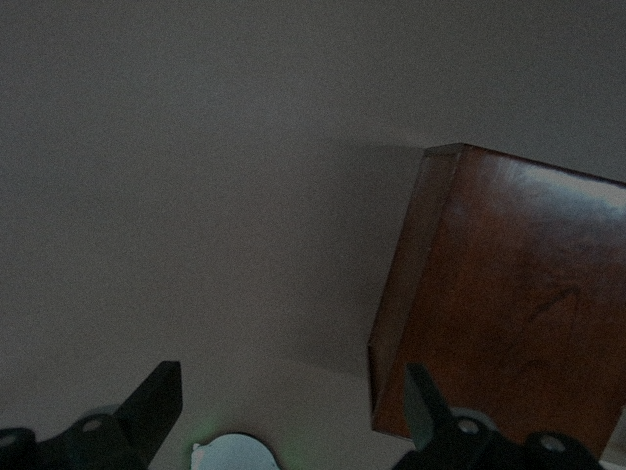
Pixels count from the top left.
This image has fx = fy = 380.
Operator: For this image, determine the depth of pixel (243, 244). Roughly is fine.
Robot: About 64 centimetres.
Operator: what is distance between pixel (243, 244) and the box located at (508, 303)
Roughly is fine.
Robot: About 41 centimetres.
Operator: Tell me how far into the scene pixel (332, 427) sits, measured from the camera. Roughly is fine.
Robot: About 70 centimetres.
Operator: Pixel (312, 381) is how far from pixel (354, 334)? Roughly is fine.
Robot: About 12 centimetres.
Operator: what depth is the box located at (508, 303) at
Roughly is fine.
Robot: About 40 centimetres.
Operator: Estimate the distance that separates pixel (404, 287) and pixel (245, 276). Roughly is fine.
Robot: About 29 centimetres.
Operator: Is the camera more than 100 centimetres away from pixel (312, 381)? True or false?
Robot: False.
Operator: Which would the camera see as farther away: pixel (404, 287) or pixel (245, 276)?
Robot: Pixel (245, 276).
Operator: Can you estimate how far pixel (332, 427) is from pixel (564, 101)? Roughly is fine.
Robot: About 66 centimetres.
